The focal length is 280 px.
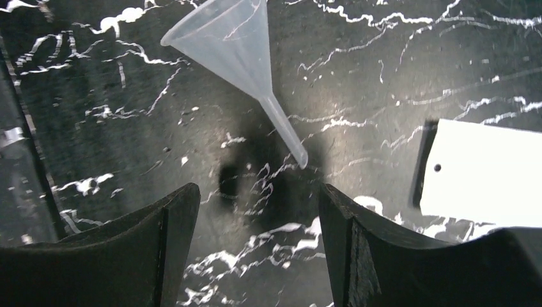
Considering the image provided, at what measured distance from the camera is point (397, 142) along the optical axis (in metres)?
0.174

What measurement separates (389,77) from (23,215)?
0.871 ft

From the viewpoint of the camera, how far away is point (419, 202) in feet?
0.583

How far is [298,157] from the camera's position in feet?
0.586

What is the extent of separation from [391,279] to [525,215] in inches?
6.75

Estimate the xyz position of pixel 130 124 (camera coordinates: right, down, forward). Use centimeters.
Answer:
(-9.3, -2.1, 18.2)

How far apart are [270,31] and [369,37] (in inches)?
2.38

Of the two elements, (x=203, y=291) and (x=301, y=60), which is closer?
(x=301, y=60)

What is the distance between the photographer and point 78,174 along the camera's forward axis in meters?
0.189

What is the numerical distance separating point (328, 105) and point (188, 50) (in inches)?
3.73

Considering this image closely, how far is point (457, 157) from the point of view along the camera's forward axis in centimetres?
17.0

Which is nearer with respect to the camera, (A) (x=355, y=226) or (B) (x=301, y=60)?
(A) (x=355, y=226)

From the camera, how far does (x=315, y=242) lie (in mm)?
185

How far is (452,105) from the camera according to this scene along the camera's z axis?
0.169m

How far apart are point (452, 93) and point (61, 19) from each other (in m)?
0.251

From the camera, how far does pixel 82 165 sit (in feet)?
0.616

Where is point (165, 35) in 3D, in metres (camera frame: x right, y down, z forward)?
(-0.067, -0.076, 0.174)

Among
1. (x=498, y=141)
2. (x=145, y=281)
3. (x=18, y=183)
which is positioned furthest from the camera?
(x=18, y=183)

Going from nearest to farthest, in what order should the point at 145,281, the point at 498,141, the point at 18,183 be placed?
1. the point at 145,281
2. the point at 498,141
3. the point at 18,183

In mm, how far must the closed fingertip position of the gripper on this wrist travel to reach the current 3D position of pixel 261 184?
33

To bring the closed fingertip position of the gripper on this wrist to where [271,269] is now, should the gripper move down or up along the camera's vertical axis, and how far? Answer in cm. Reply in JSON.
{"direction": "down", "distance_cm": 6.0}

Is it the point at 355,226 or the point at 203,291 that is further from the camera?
the point at 203,291

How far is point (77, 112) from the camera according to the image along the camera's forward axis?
0.183 metres

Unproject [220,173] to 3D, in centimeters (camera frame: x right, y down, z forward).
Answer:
(-3.3, 1.1, 18.3)

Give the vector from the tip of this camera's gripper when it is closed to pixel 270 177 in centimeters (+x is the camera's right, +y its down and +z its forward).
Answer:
(0.7, -0.4, 3.2)

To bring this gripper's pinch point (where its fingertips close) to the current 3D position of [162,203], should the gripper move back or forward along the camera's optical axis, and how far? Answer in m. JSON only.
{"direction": "back", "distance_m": 0.037}

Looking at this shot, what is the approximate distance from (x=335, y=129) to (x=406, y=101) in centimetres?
4.6
